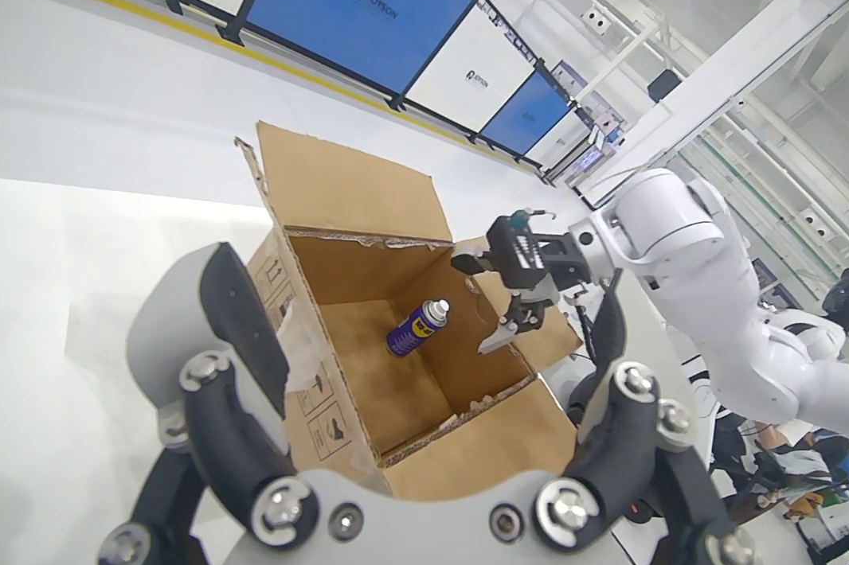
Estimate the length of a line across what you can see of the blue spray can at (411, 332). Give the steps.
True size ≈ 11.6 cm
Edges: (389, 350), (448, 303)
Size in the image = sqrt((448 - 389)^2 + (350 - 303)^2) = 75 px
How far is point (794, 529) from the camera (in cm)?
336.2
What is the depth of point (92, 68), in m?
1.313
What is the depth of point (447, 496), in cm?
29.3
